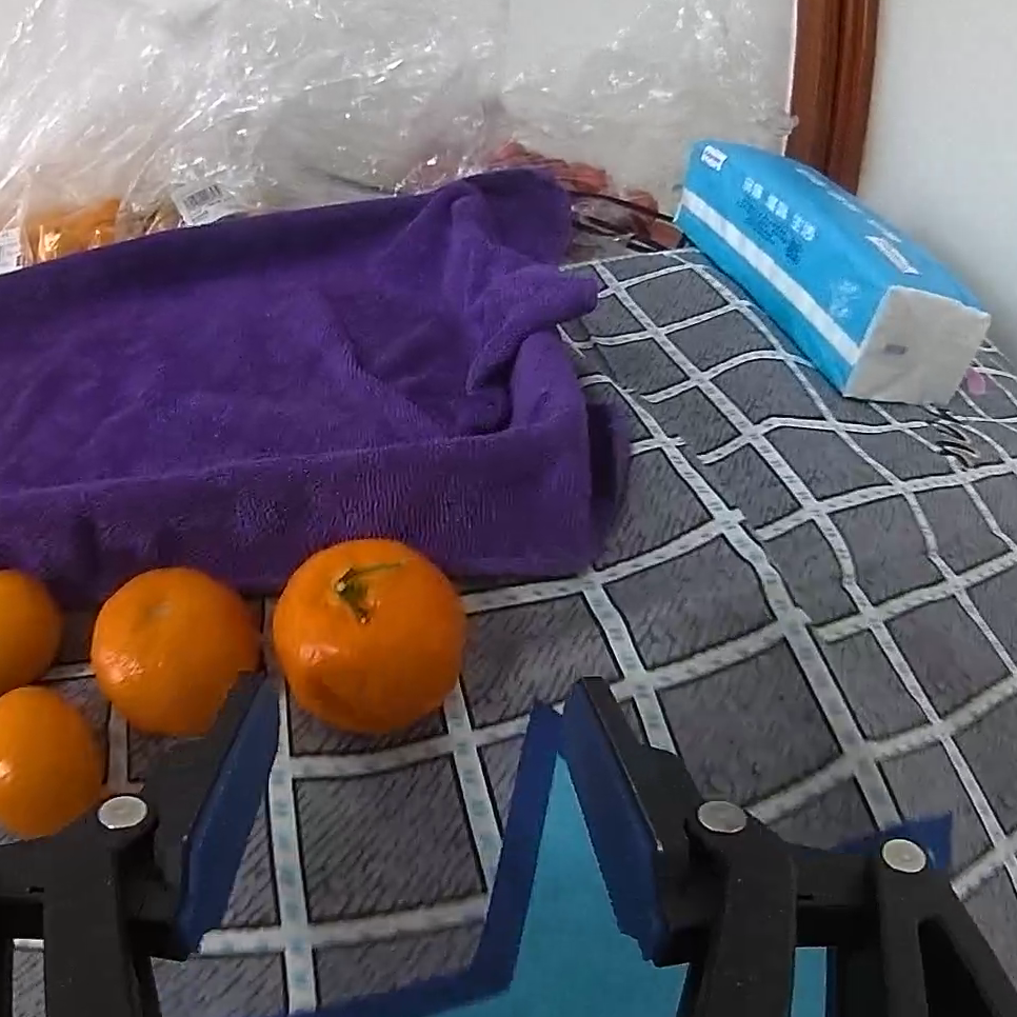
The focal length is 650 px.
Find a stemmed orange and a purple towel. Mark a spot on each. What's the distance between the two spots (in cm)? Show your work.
Stemmed orange: pixel (370, 635), depth ≈ 12.5 cm
Purple towel: pixel (196, 430), depth ≈ 21.7 cm
Offset in the image plane ≈ 8.7 cm
Depth offset = 21.7 - 12.5 = 9.2 cm
Distance = √(offset in the image plane² + depth offset²) = √(8.7² + 9.2²) = 12.7 cm
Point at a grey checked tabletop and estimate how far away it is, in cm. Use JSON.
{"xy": [880, 545], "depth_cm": 16.0}
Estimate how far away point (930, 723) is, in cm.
12.0
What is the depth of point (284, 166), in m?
0.325
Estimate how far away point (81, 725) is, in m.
0.128
